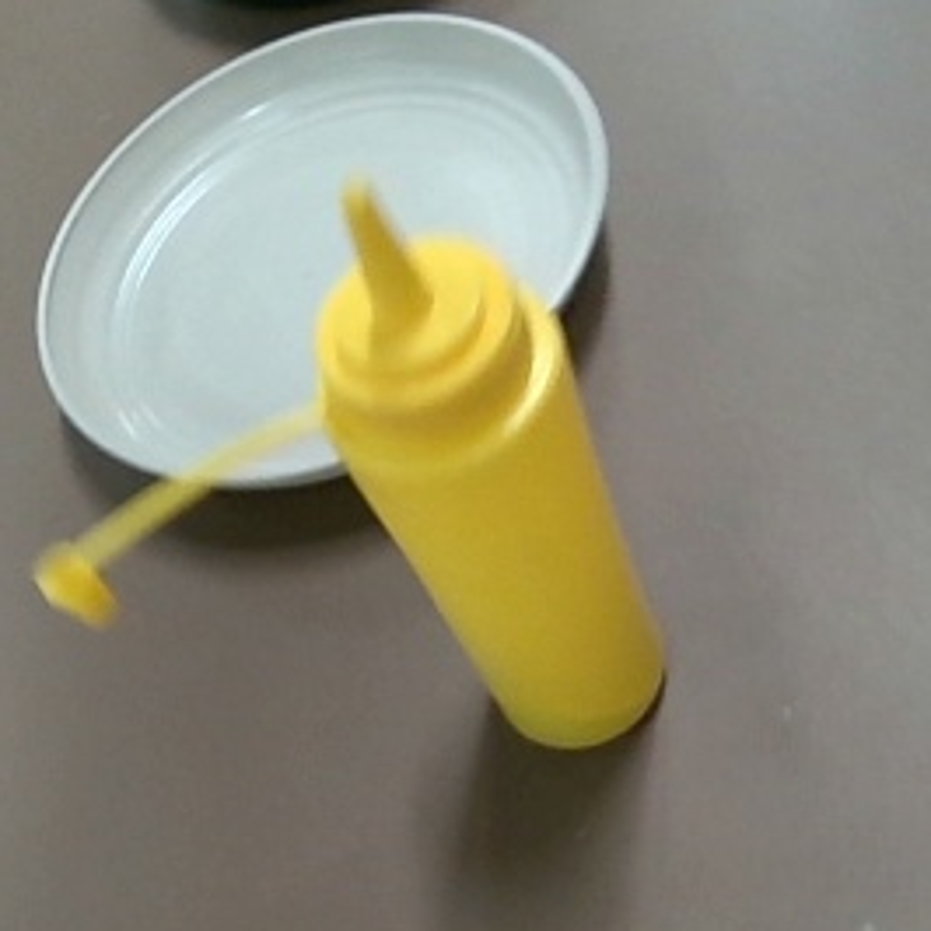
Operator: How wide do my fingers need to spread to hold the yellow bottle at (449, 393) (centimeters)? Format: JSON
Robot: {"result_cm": 4.4}
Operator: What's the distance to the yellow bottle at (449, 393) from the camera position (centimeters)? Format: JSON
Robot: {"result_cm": 23.1}
